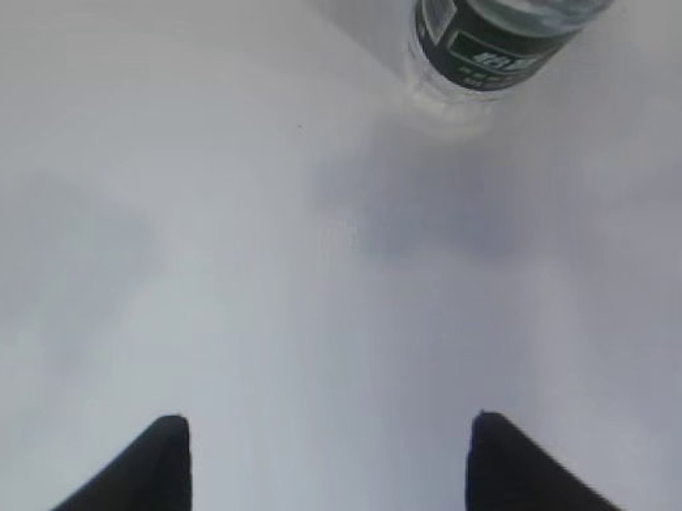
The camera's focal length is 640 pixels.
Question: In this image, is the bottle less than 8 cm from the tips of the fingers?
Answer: no

